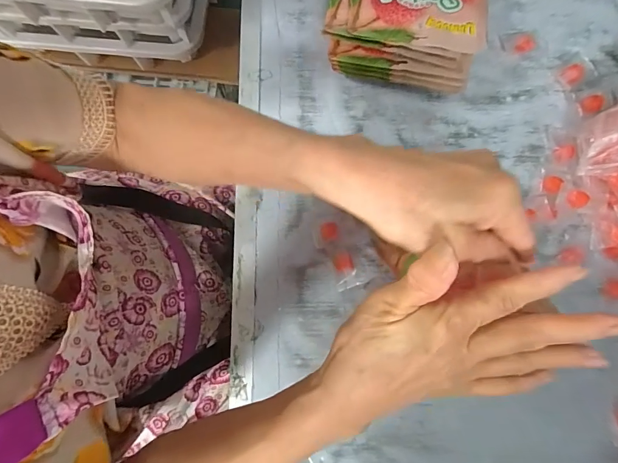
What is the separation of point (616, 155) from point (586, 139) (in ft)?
0.125

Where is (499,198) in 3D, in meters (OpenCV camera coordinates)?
(0.099, -0.017, 0.182)

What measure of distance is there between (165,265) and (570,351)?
14.15 inches

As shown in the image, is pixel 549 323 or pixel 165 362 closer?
pixel 549 323

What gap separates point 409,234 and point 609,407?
0.368 m

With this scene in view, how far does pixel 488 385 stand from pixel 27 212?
0.312 metres

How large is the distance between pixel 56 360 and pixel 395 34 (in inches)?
16.83

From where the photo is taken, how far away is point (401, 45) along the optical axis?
1.283 feet

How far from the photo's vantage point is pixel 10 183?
0.722 feet

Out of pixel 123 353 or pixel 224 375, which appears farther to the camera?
pixel 224 375

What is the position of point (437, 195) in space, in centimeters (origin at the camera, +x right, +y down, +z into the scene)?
(6.7, -1.9, 18.3)

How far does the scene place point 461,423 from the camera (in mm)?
372

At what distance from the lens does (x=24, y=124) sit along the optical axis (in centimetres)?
20.4

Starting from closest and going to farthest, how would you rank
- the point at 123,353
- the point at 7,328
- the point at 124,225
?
1. the point at 7,328
2. the point at 123,353
3. the point at 124,225

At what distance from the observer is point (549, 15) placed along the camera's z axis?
458 mm

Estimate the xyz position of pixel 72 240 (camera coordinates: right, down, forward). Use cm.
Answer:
(-17.4, 0.6, 25.7)

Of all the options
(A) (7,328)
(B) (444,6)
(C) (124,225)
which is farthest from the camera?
(B) (444,6)

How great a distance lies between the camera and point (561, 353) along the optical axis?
0.220 metres

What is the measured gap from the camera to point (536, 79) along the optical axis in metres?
0.440

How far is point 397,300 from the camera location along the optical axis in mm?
203

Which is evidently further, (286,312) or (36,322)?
(286,312)

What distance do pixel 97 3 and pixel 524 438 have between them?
2.323 feet

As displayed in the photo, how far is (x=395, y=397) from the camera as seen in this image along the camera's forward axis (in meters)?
0.217
